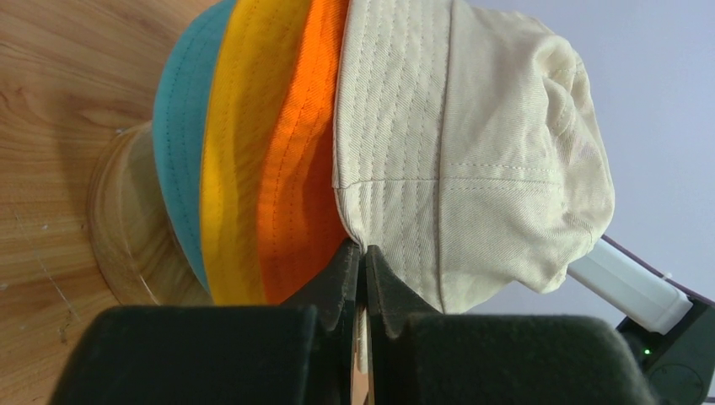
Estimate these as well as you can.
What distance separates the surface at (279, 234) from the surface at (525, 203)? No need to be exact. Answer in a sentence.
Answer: The surface at (525, 203) lies at a distance from the surface at (279, 234) of about 0.10 m.
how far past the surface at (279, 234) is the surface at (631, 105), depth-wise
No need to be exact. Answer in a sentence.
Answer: The front-to-back separation from the surface at (279, 234) back to the surface at (631, 105) is 0.57 m.
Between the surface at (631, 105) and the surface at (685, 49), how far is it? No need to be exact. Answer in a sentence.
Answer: A straight line from the surface at (685, 49) to the surface at (631, 105) would be 0.13 m long.
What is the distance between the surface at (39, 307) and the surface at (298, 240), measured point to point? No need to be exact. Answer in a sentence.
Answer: The 3D distance between the surface at (39, 307) and the surface at (298, 240) comes to 0.12 m.
